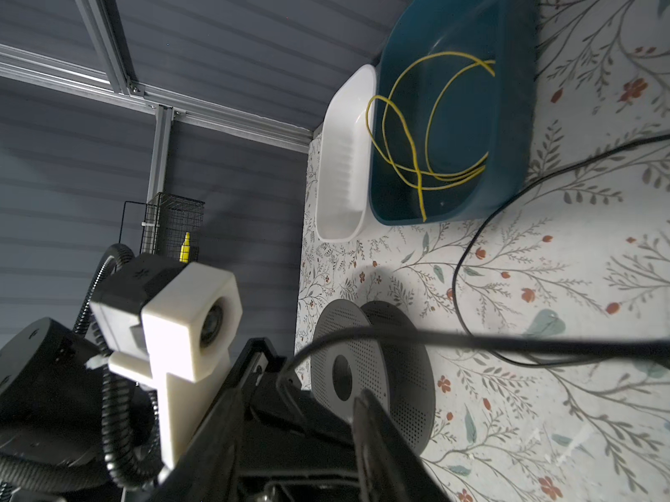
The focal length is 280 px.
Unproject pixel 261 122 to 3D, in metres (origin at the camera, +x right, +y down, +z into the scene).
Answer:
(-0.202, -0.325, 0.732)

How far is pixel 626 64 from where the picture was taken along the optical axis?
22.7cm

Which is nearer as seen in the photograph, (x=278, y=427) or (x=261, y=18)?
(x=278, y=427)

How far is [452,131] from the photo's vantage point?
349 mm

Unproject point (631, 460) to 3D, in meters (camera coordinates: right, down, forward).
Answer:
(0.186, 0.125, 0.210)

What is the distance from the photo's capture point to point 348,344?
0.39 m

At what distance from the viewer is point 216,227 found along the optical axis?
69.2 cm

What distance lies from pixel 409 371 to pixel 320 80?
54.0 centimetres

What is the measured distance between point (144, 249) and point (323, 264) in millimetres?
408

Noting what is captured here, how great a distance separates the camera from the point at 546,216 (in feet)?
0.86

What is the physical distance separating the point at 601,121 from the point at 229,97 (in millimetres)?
659

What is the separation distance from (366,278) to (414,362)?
0.15m

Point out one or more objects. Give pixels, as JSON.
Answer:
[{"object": "black wire", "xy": [521, 342]}]

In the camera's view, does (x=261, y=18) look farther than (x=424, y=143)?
Yes

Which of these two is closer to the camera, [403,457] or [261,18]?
[403,457]

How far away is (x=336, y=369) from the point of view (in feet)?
1.37

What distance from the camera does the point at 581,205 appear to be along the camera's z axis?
0.793 feet

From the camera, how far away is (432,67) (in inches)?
14.97
